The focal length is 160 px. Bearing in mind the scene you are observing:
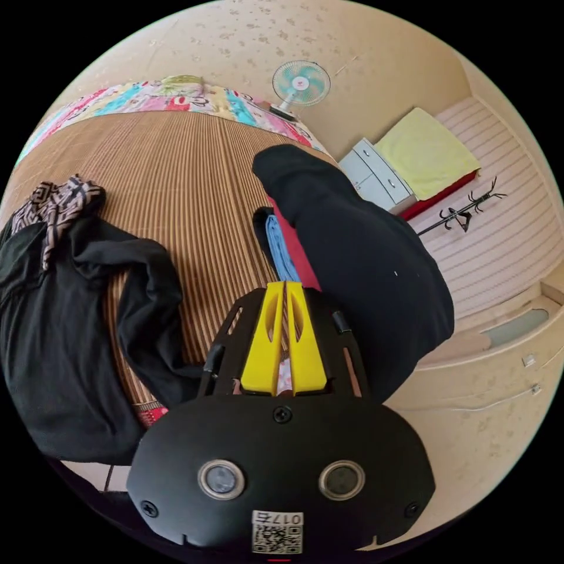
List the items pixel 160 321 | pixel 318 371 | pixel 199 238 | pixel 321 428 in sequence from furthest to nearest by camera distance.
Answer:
pixel 199 238 > pixel 160 321 > pixel 318 371 > pixel 321 428

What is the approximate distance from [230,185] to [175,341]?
1.188 feet

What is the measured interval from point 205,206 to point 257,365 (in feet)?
1.106

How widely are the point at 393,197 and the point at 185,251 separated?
1.753 metres

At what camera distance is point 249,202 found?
0.358m

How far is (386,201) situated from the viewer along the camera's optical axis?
1.280 metres

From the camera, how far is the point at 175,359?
18.0 cm

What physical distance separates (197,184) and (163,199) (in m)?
0.087

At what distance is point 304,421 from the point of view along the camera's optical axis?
42 millimetres

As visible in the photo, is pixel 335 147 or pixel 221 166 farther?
pixel 335 147

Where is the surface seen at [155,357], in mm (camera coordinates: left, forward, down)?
(165, 165, 91)

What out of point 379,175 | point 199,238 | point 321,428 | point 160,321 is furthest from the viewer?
point 379,175

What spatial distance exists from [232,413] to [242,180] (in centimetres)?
47.0

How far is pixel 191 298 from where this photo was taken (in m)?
0.232

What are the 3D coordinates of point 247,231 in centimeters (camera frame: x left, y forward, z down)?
(7.5, 32.7, -11.7)

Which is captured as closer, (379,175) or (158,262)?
(158,262)

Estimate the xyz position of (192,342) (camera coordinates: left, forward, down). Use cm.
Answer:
(13.1, 21.2, 7.9)

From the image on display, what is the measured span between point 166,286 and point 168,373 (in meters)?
0.116

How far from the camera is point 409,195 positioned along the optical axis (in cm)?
110.0

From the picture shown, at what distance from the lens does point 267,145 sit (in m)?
0.512

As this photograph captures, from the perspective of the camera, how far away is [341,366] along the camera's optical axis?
0.065 m

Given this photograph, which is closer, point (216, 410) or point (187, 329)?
point (216, 410)

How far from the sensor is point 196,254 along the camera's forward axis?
10.10 inches
